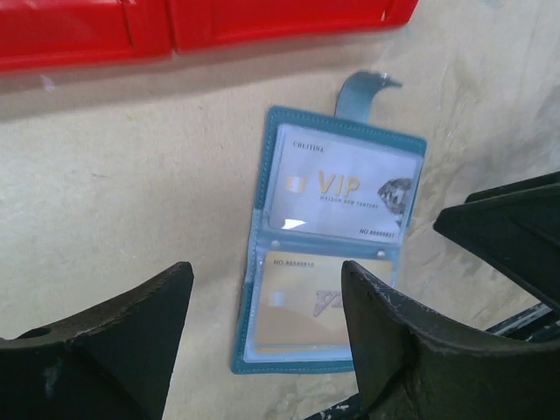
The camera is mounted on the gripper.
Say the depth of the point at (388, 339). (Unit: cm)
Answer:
Measured from the camera, the point at (388, 339) is 8.5cm away.
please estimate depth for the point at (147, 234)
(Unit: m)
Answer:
The range from the camera to the point at (147, 234) is 0.178m.
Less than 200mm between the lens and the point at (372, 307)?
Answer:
Yes.
